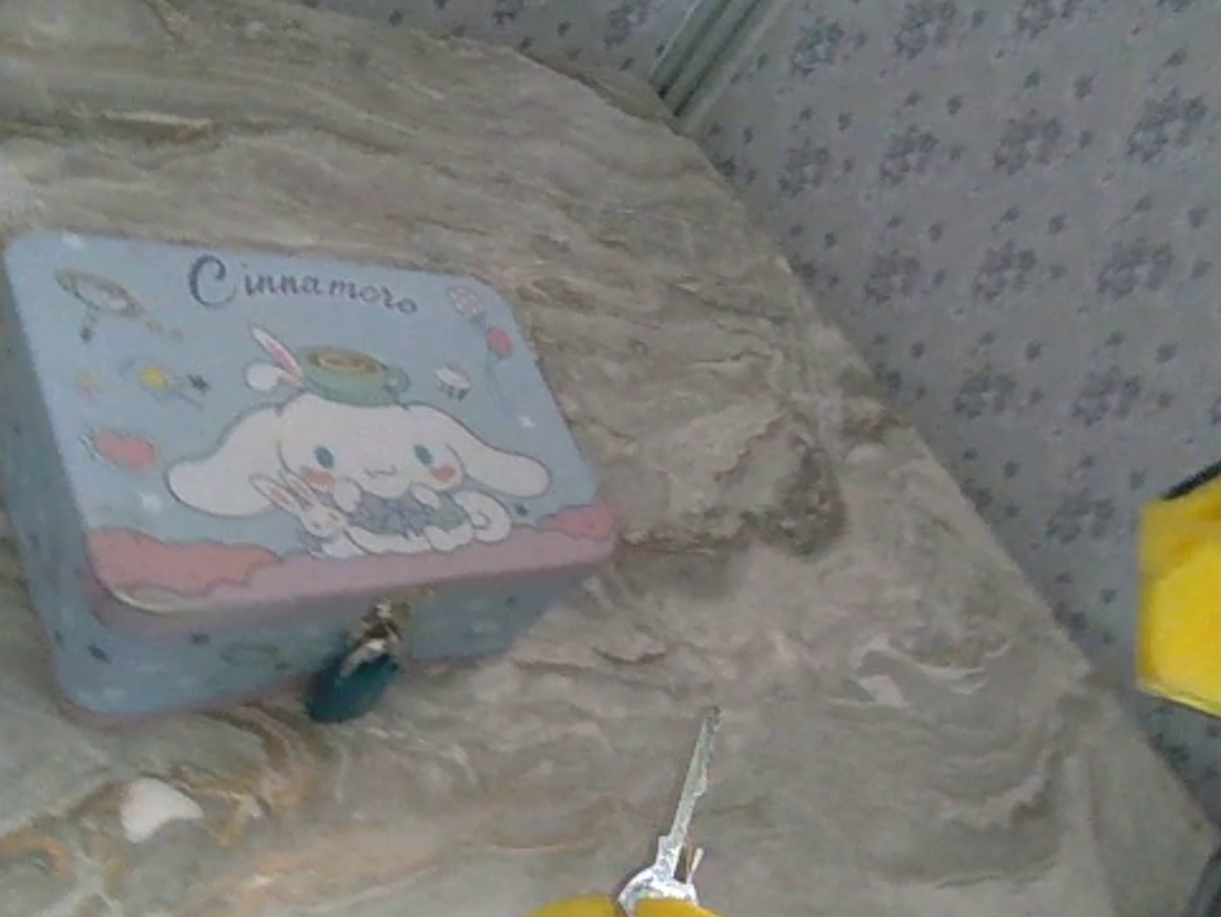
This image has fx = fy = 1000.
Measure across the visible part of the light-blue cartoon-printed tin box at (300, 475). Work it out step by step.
Actual size ≈ 14.1 cm
Endpoints: (300, 259), (300, 680)
Size in the image = 680 - 259 = 421 px
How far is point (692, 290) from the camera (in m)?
0.64
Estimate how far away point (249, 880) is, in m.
0.29
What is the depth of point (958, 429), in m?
0.76
